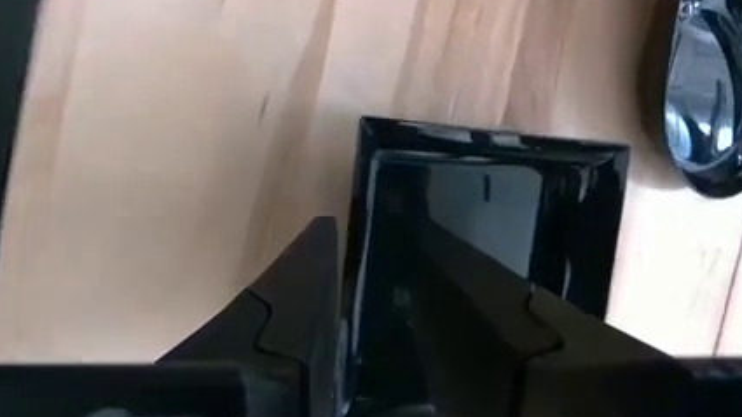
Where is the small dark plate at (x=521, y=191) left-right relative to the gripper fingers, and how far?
right by 0.027 meters
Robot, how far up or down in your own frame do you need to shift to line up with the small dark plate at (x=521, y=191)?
up by 0.009 meters
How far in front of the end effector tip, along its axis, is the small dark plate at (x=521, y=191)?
~0.006 meters
